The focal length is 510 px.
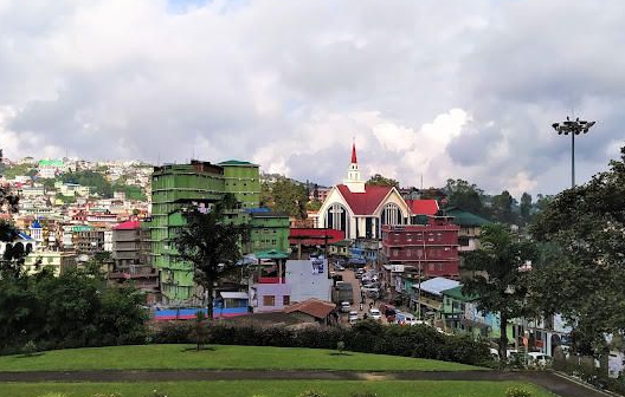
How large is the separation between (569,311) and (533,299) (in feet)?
3.47

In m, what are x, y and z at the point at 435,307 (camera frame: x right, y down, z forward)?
(9.19, 8.26, 38.74)

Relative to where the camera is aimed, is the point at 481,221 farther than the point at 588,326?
Yes

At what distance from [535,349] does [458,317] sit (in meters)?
7.37

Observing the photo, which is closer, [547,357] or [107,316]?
[107,316]

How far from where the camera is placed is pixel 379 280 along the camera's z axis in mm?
56316

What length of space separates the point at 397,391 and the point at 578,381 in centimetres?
520

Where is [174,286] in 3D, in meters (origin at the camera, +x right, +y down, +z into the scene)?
(-12.70, 8.11, 46.32)

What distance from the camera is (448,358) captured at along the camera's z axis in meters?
16.3

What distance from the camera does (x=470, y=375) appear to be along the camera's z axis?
1359 cm

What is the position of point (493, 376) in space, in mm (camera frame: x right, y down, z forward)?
(4737, 4690, 13560)

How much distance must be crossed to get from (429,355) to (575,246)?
5522 millimetres

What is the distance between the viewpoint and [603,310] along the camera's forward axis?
13326mm

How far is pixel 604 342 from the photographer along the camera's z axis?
533 inches

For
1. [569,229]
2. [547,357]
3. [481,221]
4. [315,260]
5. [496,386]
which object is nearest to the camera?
[496,386]

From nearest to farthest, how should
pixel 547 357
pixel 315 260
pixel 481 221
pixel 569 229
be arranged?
pixel 569 229 < pixel 547 357 < pixel 315 260 < pixel 481 221

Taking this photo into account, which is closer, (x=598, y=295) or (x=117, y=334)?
(x=598, y=295)

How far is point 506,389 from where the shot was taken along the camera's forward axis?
12.1 metres

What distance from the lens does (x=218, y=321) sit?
67.8 ft

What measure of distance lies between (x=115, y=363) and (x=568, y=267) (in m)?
13.1

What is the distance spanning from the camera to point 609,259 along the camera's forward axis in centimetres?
1459

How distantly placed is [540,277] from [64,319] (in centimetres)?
1602

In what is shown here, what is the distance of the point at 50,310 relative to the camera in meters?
17.7
